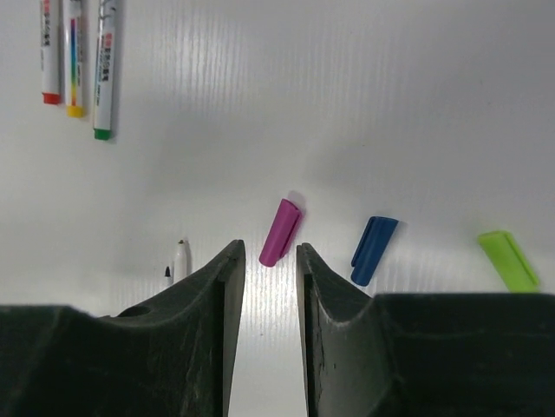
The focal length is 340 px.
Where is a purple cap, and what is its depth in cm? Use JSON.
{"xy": [286, 223], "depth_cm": 19.9}
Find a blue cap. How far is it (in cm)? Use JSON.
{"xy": [380, 228], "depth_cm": 18.4}
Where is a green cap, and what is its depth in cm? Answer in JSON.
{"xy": [101, 134], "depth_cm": 23.1}
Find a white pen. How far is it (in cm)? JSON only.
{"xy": [105, 16], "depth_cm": 21.4}
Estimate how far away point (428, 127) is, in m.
0.175
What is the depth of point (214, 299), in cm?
9.4
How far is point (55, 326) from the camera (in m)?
0.035
